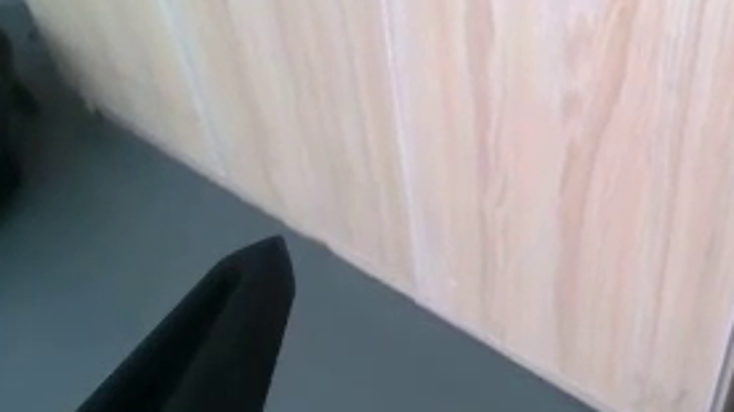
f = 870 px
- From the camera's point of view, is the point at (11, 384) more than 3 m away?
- no
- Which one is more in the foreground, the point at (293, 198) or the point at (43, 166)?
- the point at (293, 198)
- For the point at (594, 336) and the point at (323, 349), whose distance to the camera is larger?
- the point at (323, 349)
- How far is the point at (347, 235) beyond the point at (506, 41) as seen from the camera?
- 0.41 m
